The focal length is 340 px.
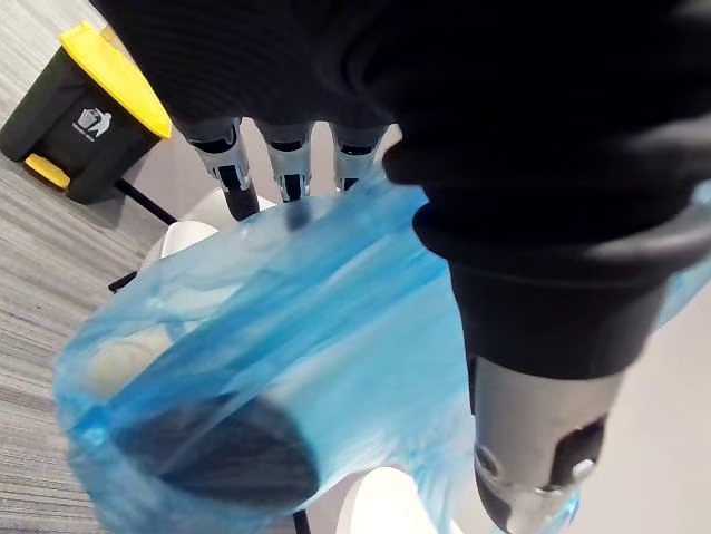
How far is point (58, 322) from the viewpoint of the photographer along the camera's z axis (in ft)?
2.633

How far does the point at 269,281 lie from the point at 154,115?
119.2 cm

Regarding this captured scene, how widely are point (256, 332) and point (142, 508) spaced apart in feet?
0.187

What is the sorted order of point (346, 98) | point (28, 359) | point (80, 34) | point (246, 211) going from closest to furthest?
point (346, 98) → point (246, 211) → point (28, 359) → point (80, 34)

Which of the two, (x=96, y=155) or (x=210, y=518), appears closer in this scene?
(x=210, y=518)

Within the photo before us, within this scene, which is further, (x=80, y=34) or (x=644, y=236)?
(x=80, y=34)

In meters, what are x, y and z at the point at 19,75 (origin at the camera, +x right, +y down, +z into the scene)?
(-1.199, -0.683, 1.233)

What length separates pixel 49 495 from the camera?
1.919 feet

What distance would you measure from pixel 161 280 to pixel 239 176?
0.063 meters

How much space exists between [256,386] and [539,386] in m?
0.064

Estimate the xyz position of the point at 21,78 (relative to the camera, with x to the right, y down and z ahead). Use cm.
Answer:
(-119.3, -67.2, 123.6)

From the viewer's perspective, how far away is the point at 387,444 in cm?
12.8

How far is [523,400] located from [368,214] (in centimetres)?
5.7

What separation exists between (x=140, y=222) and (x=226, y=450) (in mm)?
1500

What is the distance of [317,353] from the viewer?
0.088 m

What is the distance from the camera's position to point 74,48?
878mm

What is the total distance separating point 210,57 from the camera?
65 millimetres

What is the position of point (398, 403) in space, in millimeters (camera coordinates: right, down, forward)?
(15, 47, 115)

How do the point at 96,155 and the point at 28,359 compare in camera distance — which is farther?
the point at 96,155

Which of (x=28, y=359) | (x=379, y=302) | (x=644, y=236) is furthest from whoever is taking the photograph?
(x=28, y=359)

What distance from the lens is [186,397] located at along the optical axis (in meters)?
0.085

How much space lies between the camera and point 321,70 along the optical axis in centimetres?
6.2

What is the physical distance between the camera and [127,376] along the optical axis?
0.086 m
